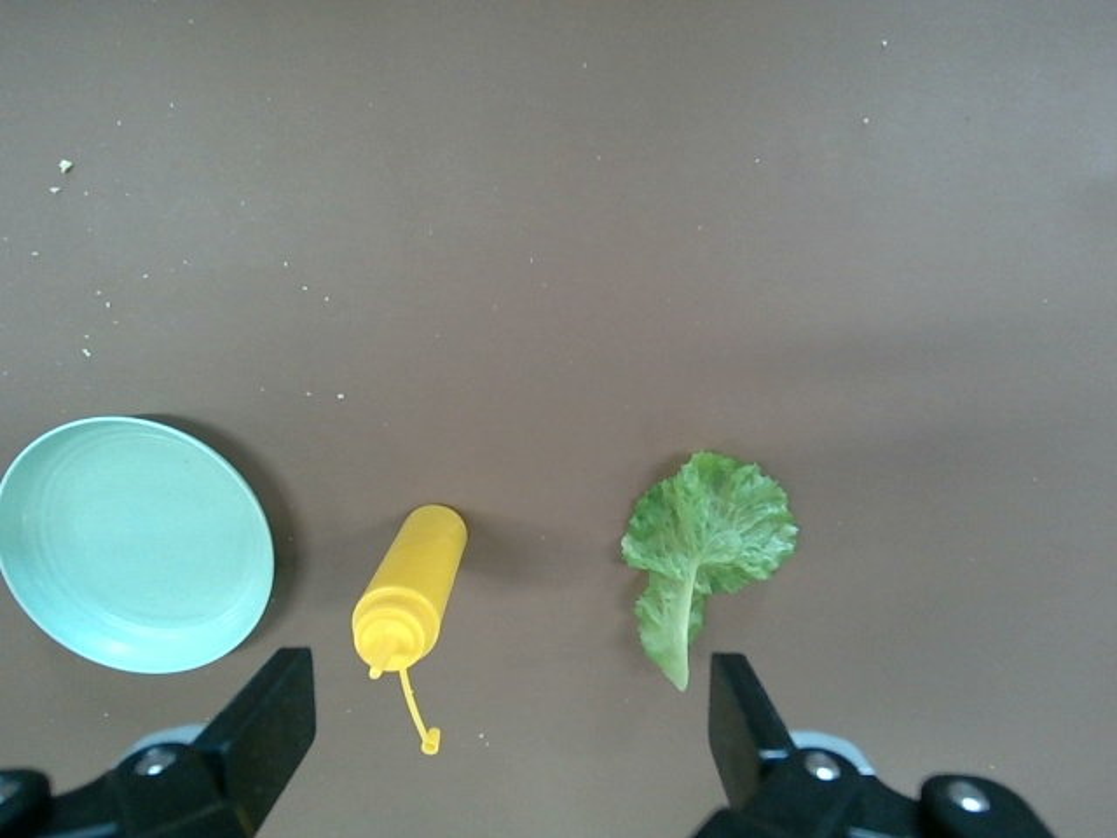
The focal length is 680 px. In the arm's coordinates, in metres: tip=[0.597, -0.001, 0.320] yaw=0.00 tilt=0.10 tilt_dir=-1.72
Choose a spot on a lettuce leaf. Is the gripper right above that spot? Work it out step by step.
Lettuce leaf: at (711, 531)
Where the gripper would land: (549, 411)
Gap right in the image ≈ 0.114 m
Gap up in the image ≈ -0.085 m
Image right, in the arm's axes = (cos(yaw), sin(yaw)) = (cos(0.00), sin(0.00)) = (1.000, 0.000)
Image up, in the arm's axes = (-sin(yaw), cos(yaw)) = (0.000, 1.000)
Move = gap right × image right + gap up × image up = 0.114 × (1.000, 0.000) + (-0.085) × (0.000, 1.000) = (0.114, -0.085) m
Goal = tip + move = (0.597, -0.001) + (0.114, -0.085) = (0.711, -0.086) m
Distance to move = √(0.114² + (-0.085)²) = 0.142 m
Lined up (within 0.02 m)? 0.142 ≥ 0.02, so no
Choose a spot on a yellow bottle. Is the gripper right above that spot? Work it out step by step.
Yellow bottle: at (397, 615)
Where the gripper would land: (549, 411)
Gap right in the image ≈ -0.077 m
Gap up in the image ≈ -0.079 m
Image right, in the arm's axes = (cos(yaw), sin(yaw)) = (cos(0.00), sin(0.00)) = (1.000, 0.000)
Image up, in the arm's axes = (-sin(yaw), cos(yaw)) = (0.000, 1.000)
Move = gap right × image right + gap up × image up = -0.077 × (1.000, 0.000) + (-0.079) × (0.000, 1.000) = (-0.077, -0.079) m
Goal = tip + move = (0.597, -0.001) + (-0.077, -0.079) = (0.520, -0.080) m
Distance to move = √((-0.077)² + (-0.079)²) = 0.110 m
Lined up (within 0.02 m)? 0.110 ≥ 0.02, so no
